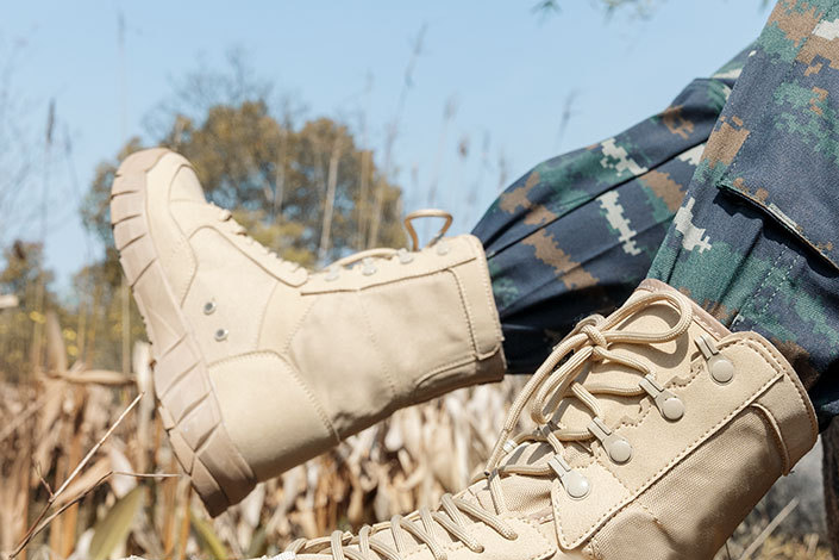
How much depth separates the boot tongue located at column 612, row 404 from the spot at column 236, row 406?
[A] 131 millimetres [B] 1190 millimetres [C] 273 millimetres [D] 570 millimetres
[A]
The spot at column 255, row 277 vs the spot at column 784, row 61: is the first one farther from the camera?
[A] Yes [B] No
[A]
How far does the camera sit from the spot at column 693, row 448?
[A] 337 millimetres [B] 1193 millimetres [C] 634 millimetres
[C]
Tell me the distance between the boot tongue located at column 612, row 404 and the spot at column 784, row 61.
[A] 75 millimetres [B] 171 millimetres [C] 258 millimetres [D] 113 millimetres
[B]
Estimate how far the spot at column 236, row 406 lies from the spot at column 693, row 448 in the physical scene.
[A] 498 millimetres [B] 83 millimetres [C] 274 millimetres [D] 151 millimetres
[C]
